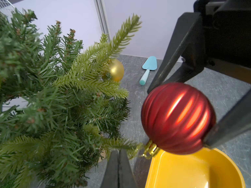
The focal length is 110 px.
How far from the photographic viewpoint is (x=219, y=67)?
0.115 meters

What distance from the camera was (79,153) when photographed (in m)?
0.122

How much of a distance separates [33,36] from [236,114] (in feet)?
0.642

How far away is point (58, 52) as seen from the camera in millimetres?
157

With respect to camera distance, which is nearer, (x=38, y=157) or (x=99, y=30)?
(x=38, y=157)

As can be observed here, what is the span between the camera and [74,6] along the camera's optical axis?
50.0 centimetres

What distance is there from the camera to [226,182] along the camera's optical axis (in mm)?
254

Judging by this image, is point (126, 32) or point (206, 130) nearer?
point (206, 130)

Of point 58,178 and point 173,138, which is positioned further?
point 58,178

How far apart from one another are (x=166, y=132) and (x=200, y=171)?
1.025 ft

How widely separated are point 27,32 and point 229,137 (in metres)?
0.200

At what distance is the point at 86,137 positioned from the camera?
0.122 m

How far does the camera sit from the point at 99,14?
629mm

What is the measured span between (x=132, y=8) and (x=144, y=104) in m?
0.624

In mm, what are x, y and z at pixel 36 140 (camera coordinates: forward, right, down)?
(159, -137, 67)

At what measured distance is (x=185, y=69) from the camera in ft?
0.408

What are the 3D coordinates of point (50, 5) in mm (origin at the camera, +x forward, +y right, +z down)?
(412, -298, -330)
